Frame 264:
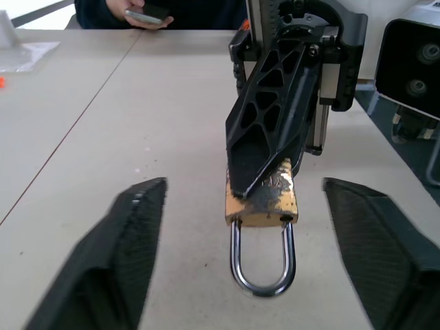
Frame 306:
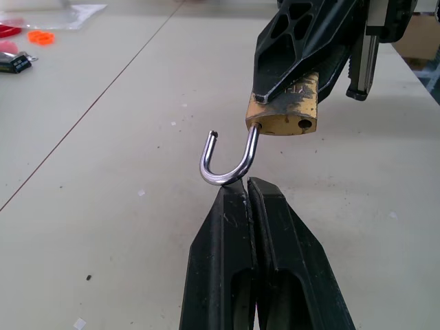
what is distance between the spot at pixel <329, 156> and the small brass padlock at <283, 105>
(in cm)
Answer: 16 cm
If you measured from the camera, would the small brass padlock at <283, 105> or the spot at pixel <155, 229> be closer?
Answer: the small brass padlock at <283, 105>
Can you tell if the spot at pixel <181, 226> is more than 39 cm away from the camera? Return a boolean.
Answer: false
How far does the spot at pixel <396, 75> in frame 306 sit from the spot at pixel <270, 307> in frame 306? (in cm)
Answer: 39 cm
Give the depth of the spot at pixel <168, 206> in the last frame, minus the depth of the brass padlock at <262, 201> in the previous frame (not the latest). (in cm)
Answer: 11 cm
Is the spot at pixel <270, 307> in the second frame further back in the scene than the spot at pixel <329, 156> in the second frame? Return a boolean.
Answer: false
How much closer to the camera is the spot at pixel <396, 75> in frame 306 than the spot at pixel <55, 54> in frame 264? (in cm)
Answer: 16 cm
